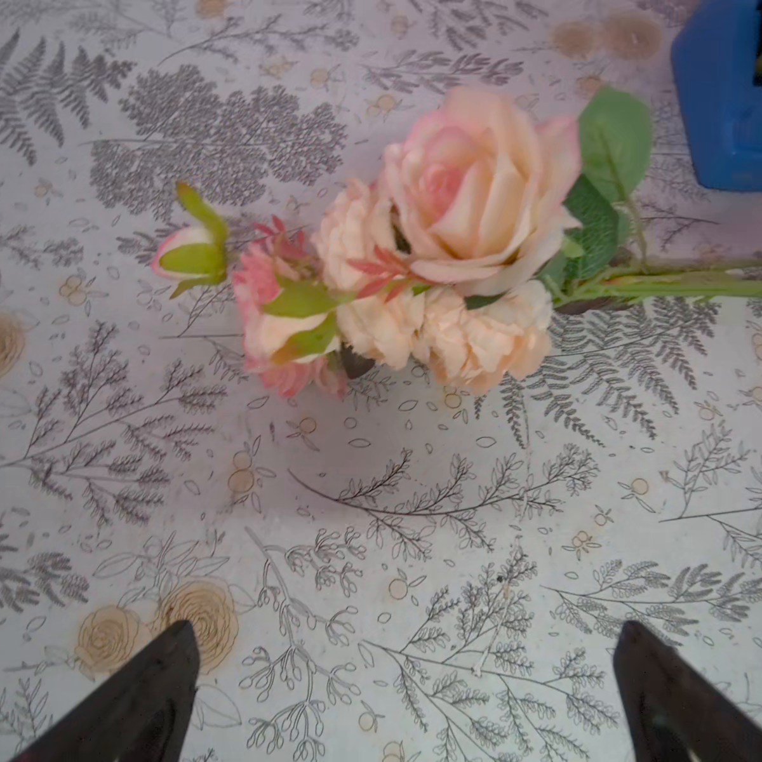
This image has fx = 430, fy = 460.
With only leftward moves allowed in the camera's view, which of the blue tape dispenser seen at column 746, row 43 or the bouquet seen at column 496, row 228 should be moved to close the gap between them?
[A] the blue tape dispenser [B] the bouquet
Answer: [A] the blue tape dispenser
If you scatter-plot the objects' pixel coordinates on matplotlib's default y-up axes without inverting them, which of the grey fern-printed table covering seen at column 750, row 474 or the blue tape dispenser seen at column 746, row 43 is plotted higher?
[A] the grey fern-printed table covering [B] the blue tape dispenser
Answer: [A] the grey fern-printed table covering
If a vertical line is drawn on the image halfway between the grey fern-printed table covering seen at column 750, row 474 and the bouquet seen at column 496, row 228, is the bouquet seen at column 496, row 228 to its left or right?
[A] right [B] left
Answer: [B] left
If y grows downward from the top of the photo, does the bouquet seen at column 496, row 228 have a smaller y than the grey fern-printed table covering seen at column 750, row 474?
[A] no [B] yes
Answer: [B] yes
